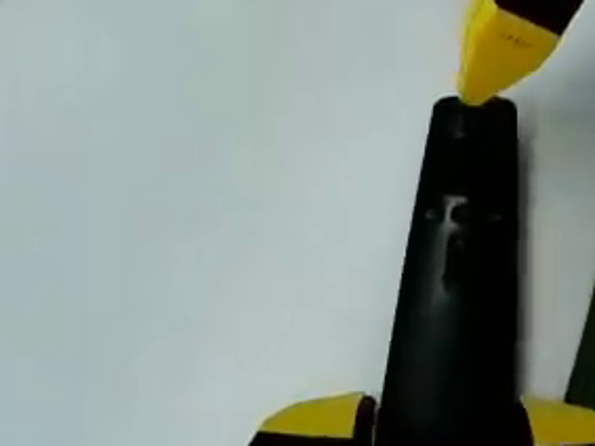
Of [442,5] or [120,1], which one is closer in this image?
[442,5]

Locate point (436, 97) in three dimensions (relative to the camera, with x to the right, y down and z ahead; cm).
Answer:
(6.7, -6.1, 20.4)

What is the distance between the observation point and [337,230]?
175mm

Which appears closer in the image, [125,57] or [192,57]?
[192,57]

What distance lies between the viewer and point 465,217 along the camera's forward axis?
0.130 meters

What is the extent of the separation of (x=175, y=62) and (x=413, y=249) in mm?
230

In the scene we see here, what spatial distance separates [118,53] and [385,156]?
260 millimetres

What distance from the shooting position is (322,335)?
0.499ft

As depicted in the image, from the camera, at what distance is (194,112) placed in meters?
0.248

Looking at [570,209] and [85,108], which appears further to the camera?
[85,108]

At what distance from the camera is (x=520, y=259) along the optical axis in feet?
0.469

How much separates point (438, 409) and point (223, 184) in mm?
141

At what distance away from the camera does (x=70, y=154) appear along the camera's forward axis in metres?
0.262

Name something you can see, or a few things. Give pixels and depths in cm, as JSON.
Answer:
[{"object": "broad white table", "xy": [131, 203], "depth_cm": 21.9}, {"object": "long black plastic remote control", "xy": [453, 287], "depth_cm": 11.9}]

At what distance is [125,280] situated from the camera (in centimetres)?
19.1

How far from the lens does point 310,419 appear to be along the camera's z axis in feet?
0.321

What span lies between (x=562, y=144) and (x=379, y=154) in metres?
0.082

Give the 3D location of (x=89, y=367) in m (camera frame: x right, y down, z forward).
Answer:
(-0.094, 0.061, 0.171)
